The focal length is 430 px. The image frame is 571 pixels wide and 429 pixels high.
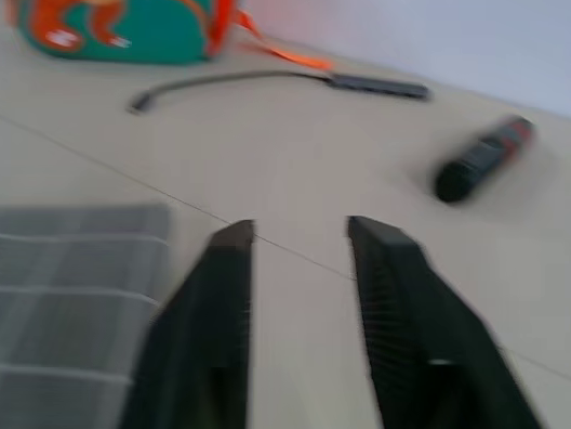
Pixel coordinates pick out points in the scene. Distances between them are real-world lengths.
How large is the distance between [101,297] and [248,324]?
0.511 ft

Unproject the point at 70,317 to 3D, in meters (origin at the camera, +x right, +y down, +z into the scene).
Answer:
(-0.097, 0.047, 0.191)

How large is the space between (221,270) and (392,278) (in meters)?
0.029

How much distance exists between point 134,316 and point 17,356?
0.048m

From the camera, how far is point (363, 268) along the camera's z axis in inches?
3.37

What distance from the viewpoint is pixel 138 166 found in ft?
1.115

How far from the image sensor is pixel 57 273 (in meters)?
0.211

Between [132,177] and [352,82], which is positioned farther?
[352,82]

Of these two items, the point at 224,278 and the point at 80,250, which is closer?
the point at 224,278

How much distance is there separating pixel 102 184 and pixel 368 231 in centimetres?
26.5

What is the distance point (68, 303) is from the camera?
197mm

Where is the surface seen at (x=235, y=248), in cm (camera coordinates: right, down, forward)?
(-1.0, 0.7, 8.2)

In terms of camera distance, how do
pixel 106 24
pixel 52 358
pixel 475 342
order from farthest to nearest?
pixel 106 24 → pixel 52 358 → pixel 475 342

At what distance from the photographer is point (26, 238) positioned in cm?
22.9

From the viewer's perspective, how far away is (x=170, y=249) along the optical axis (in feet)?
0.807

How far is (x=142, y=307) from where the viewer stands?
0.199 meters

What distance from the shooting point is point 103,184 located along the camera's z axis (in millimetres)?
304

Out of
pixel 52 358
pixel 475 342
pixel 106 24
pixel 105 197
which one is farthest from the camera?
pixel 106 24

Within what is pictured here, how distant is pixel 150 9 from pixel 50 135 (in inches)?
7.40

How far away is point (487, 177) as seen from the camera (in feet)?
1.157

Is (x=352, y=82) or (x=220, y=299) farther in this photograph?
(x=352, y=82)

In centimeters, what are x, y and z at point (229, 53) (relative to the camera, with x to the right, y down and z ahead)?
(-7.4, -21.4, 56.3)

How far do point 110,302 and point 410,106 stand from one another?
16.73 inches
